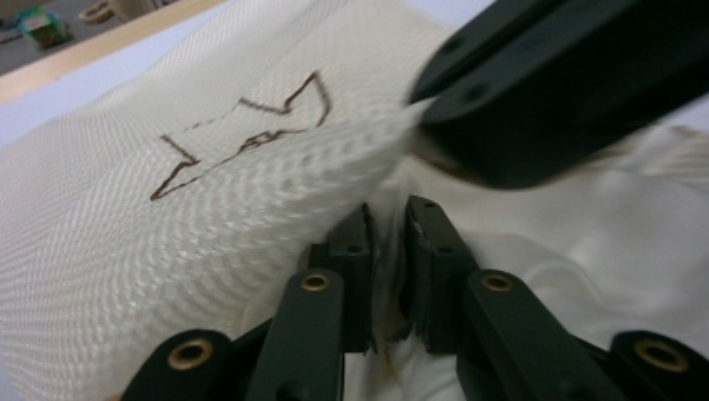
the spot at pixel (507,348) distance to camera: 52 mm
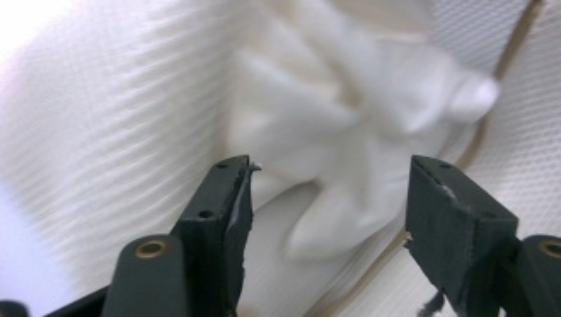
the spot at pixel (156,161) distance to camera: 94 mm
